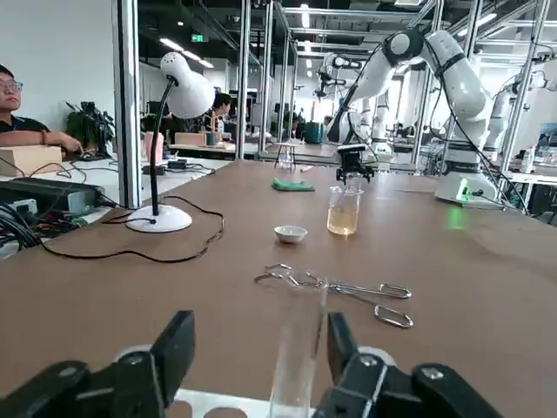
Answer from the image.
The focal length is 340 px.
1. Report the depth value at pixel (284,250).
65.1 centimeters.
2. How far away from the viewer does pixel (452,356) sit?
37.5 centimeters.
3. Tell me the distance from the camera to pixel (466,129).
116.4 centimeters.
4. Distance of pixel (241,314) from the lens?
42.6 centimeters.
5. Let me know the depth of pixel (392,62).
122.7 centimeters.
6. In this photo, does pixel (324,360) lie less than 30 centimeters from the point the shot was taken from?
No.
7. Looking at this photo, what's the depth of pixel (421,320)?
44.5 centimeters.
8. dist pixel (284,250) to pixel (452,356)?
34.4 centimeters.
